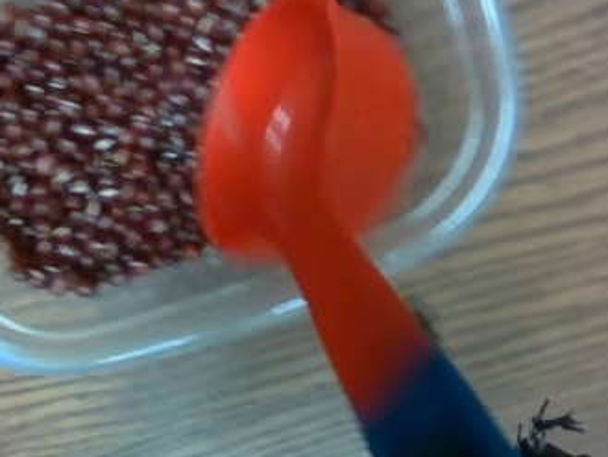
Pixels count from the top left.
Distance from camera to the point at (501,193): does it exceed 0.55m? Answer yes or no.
No
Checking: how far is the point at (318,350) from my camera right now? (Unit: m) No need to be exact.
The camera is 0.23m from the point at (318,350).
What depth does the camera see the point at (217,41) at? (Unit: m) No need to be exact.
About 0.18m from the camera.
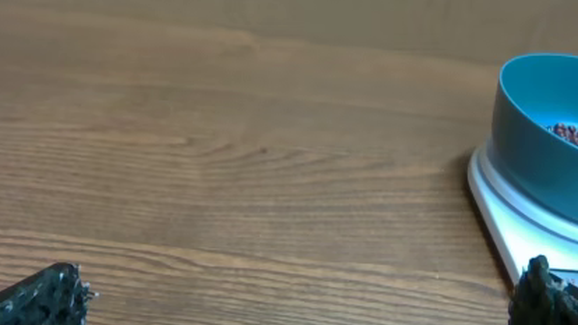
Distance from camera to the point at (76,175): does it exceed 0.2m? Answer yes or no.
Yes
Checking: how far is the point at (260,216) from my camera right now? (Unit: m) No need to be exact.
The camera is 0.34m from the point at (260,216).
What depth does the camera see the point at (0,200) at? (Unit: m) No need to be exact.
About 0.32m from the camera.
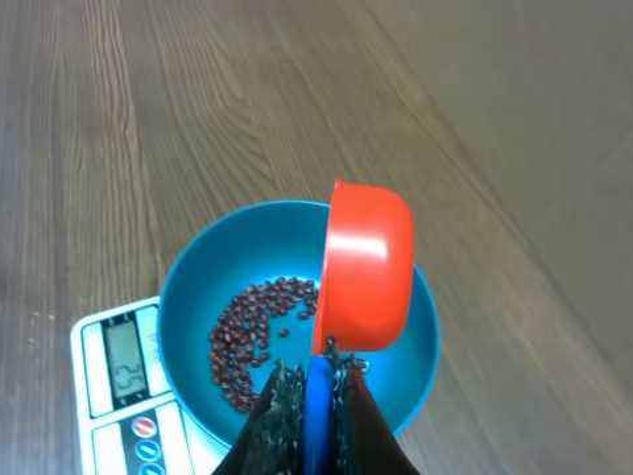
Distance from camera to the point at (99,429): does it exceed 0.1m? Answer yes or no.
Yes
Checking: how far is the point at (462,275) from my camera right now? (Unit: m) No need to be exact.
The camera is 0.42m from the point at (462,275).
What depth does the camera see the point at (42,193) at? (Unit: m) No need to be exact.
About 0.39m from the camera.
